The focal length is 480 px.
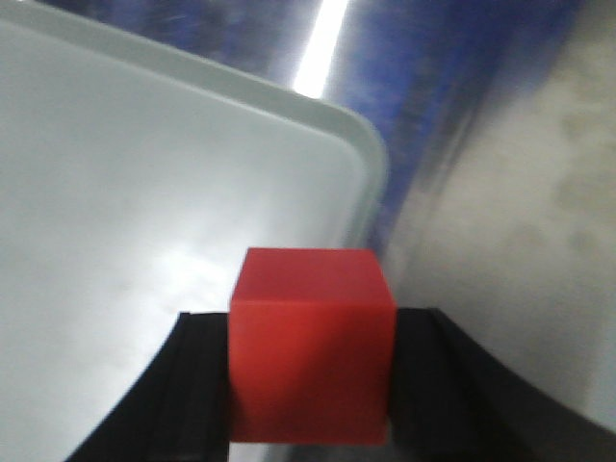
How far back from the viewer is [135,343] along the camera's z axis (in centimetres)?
22.4

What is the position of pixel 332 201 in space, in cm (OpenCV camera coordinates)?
(1.2, -0.7, 24.3)

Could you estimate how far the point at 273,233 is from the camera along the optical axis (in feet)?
0.780

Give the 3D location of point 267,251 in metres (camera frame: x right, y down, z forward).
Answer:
(-0.011, 0.009, 0.126)

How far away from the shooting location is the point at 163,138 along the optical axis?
0.789 feet

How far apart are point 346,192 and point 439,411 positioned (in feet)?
0.544

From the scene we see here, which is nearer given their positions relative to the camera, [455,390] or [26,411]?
[455,390]

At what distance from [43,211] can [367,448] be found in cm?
19.1

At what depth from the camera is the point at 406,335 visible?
0.349 feet

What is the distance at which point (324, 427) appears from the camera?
10.3 centimetres

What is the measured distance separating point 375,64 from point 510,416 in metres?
0.219

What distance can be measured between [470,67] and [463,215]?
3.29 inches

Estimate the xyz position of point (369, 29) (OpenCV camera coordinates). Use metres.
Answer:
(0.034, -0.103, 0.265)

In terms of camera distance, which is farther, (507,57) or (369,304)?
(507,57)

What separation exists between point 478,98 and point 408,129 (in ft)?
0.145

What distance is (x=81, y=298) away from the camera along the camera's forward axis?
0.226m

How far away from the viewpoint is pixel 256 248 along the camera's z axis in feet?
0.415

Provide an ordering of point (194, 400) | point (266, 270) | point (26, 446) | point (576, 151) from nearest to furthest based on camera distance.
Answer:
point (194, 400) < point (266, 270) < point (26, 446) < point (576, 151)

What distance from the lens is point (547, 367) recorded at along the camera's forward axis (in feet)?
0.781

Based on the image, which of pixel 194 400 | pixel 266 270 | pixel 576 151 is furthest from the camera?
pixel 576 151

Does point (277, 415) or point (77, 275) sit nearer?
point (277, 415)

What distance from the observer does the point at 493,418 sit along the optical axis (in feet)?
0.244

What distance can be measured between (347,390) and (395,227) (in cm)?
14.9
